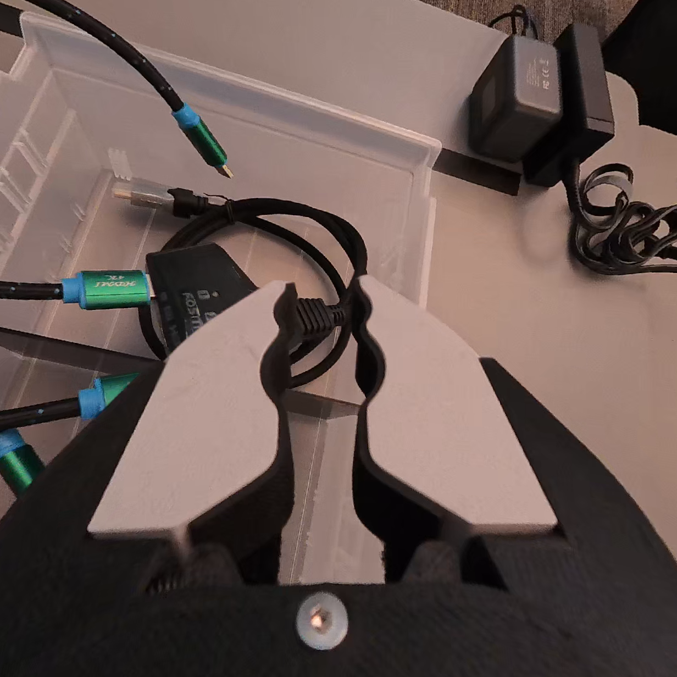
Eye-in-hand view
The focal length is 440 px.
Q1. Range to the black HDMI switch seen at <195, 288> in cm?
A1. That's 19.8 cm.

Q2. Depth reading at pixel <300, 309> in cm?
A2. 22.1 cm, roughly.

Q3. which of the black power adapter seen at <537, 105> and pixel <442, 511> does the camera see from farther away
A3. It would be the black power adapter seen at <537, 105>.

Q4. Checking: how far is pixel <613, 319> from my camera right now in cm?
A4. Approximately 36.2 cm.

